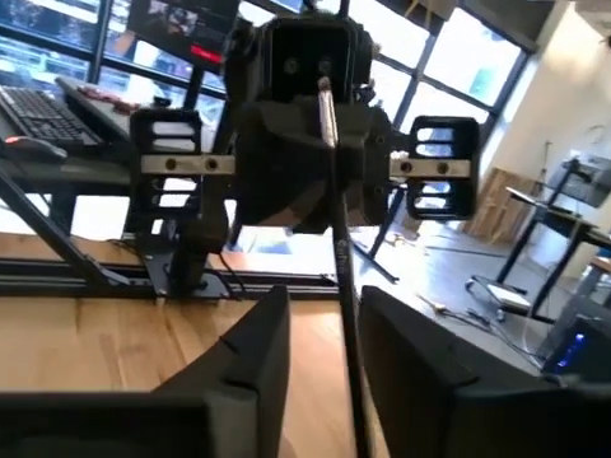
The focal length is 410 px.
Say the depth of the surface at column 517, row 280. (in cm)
385.7 cm
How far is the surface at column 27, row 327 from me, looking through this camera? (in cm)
50.6 cm
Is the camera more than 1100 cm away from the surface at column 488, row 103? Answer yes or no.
no
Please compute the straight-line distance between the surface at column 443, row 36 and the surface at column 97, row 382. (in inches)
193.1 in
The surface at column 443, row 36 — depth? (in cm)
446.9 cm
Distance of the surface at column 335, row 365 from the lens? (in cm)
66.7 cm
